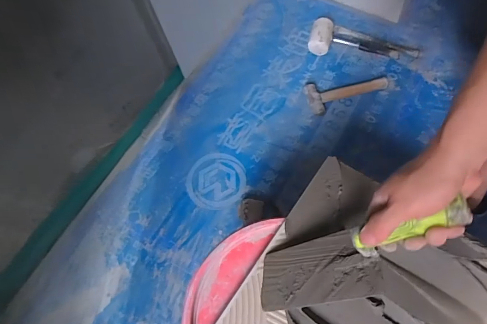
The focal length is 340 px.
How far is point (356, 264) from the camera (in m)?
0.388
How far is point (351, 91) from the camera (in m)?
1.028
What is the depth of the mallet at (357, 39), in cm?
108.7
